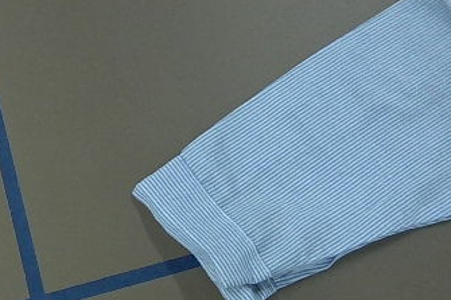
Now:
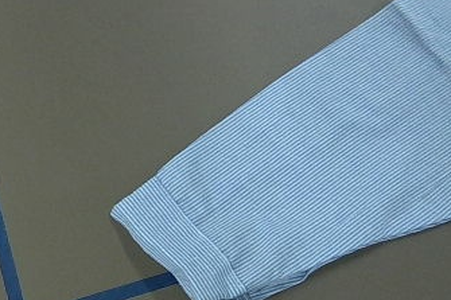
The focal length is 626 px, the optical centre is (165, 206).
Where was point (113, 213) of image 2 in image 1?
[135, 192]
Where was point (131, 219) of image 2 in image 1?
[153, 199]
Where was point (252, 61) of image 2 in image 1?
[281, 39]
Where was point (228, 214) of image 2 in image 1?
[254, 196]
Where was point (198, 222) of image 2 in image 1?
[223, 204]
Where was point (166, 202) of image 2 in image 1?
[190, 182]
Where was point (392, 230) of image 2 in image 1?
[422, 218]
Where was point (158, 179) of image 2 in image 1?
[182, 158]
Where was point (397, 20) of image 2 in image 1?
[433, 1]
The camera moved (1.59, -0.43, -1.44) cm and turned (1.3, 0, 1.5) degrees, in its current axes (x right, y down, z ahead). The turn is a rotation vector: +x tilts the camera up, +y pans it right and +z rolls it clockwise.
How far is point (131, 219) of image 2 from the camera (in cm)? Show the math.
In image 1: (153, 199)
Lens distortion: small
With the camera's turn undone = (153, 199) rotated by (-1.3, 0, -1.5) degrees = (153, 214)
Shift in x = 153 - 131 = 22 px
Pixels from centre = 153 - 165 = -12 px
Depth = (focal length * move right - pixels from centre * move ahead) / shift = (626 * 1.59 - (-12) * (-1.44)) / 22 = (995.34 - 17.28) / 22 = 978.06 / 22 = 44.5 cm
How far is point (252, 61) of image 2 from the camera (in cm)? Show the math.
In image 1: (281, 39)
Lens distortion: small
With the camera's turn undone = (281, 39) rotated by (-1.3, 0, -1.5) degrees = (276, 51)
Shift in x = 276 - 252 = 24 px
Pixels from centre = 276 - 165 = 111 px
Depth = (focal length * move right - pixels from centre * move ahead) / shift = (626 * 1.59 - 111 * (-1.44)) / 24 = (995.34 - (-159.84)) / 24 = 1155.18 / 24 = 48.1 cm
